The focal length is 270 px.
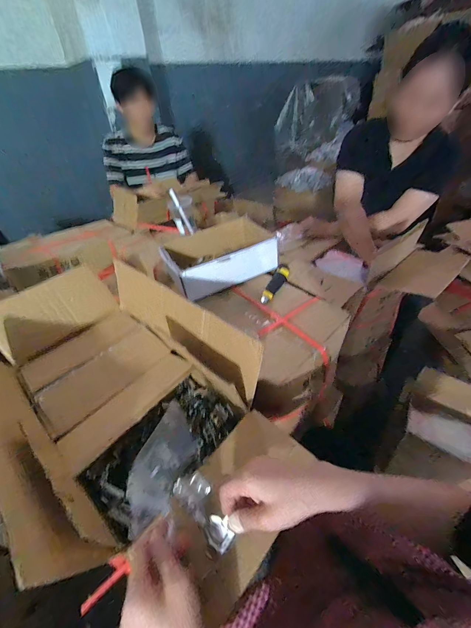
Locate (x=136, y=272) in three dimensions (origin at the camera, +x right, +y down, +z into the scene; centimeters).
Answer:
(-23.7, -9.9, 65.1)

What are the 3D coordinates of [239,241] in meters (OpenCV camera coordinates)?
(0.015, -0.253, 0.952)

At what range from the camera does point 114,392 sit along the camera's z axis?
1.914 ft

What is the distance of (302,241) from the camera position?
3.407ft

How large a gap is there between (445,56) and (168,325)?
1014 millimetres

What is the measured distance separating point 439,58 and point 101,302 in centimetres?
114.3

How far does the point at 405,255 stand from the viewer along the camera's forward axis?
0.84 meters

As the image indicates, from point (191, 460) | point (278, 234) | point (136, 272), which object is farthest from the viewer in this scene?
point (278, 234)

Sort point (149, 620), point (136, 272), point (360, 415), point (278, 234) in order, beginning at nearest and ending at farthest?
point (149, 620)
point (136, 272)
point (360, 415)
point (278, 234)

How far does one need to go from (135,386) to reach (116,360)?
0.07 m

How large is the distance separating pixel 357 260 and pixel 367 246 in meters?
0.06

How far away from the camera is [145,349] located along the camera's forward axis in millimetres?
641

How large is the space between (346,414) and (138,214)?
3.950 ft

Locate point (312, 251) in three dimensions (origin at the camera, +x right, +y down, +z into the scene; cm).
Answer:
(28.7, -23.3, 102.0)

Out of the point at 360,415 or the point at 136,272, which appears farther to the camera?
the point at 360,415

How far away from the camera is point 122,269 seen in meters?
0.67

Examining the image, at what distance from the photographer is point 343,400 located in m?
0.91

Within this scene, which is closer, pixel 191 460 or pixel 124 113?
pixel 191 460

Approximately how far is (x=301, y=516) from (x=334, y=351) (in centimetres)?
50.8

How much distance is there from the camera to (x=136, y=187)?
1.59 m

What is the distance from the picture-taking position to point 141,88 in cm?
138.3

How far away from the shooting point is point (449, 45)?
2.283 ft

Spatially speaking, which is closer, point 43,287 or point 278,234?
point 43,287
